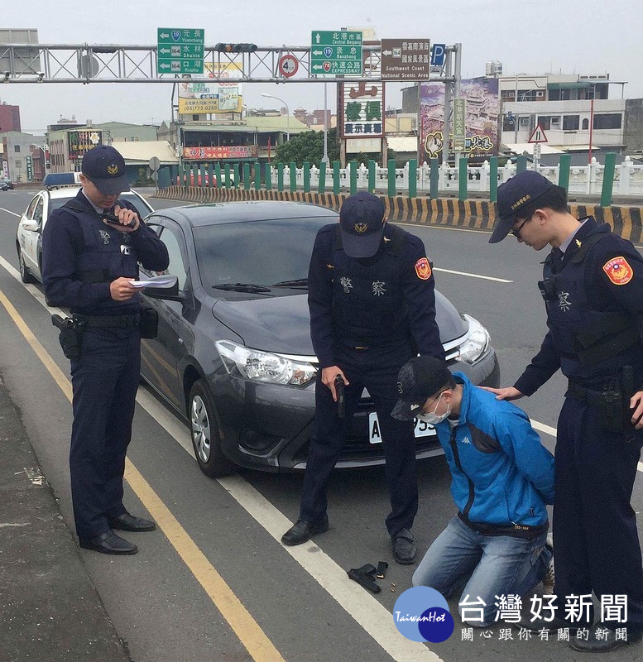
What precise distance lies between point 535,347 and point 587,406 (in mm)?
5122

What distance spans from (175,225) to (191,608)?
3208mm

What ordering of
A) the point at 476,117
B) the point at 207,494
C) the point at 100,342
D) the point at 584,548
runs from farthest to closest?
the point at 476,117, the point at 207,494, the point at 100,342, the point at 584,548

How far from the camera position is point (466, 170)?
22.9 meters

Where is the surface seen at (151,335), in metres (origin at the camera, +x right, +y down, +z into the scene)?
(-0.85, 0.02, 4.41)

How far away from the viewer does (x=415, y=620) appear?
143 inches

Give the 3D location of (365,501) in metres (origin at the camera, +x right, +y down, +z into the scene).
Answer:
(0.24, 0.94, 4.86)

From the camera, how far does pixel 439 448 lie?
4.80 meters

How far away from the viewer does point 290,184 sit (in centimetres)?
3459

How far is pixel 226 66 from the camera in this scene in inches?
1604

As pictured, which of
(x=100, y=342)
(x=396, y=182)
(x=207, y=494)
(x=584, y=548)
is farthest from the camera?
(x=396, y=182)

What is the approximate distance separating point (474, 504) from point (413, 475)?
58 centimetres

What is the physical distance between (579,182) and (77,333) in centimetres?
1896

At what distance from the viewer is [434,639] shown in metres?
3.49

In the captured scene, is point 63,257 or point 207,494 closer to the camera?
point 63,257

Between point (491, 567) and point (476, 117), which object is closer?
point (491, 567)

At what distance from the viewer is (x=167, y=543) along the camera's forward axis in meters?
4.41

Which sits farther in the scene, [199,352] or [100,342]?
[199,352]

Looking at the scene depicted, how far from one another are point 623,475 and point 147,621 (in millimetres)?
1985

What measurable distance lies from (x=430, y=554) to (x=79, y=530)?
1.73m

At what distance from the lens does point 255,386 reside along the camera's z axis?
465cm

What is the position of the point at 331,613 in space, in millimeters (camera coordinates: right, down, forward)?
(41, 1176, 3672)

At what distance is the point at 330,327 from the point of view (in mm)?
4223
